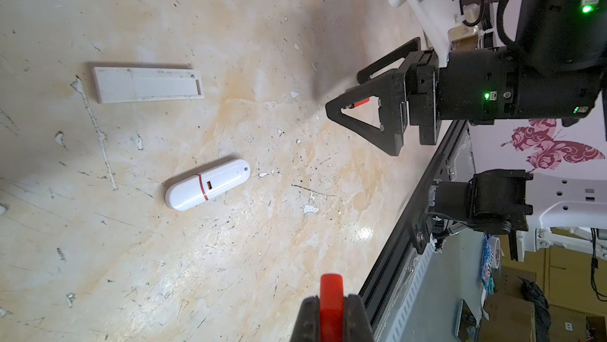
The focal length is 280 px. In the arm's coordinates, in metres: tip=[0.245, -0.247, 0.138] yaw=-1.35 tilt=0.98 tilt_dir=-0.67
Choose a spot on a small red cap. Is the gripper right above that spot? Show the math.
Small red cap: at (333, 302)
Where the gripper would land: (178, 253)
Gap right in the picture ≈ -0.004 m
Gap up in the picture ≈ 0.006 m, ignoring height (the point only appears below the landing spot because of the viewpoint)
Picture right, in the arm's axes = (cos(yaw), sin(yaw)) = (cos(-1.35), sin(-1.35)) = (0.219, -0.976)
Picture up, in the arm's axes = (-sin(yaw), cos(yaw)) = (0.976, 0.219)
Move = gap right × picture right + gap up × picture up = -0.004 × (0.219, -0.976) + 0.006 × (0.976, 0.219) = (0.005, 0.005) m
Goal = tip + move = (0.245, -0.247) + (0.005, 0.005) = (0.250, -0.242) m
Distance to move = √(0.005² + 0.005²) = 0.007 m
Lined up (within 0.02 m)? 0.007 < 0.02, so yes
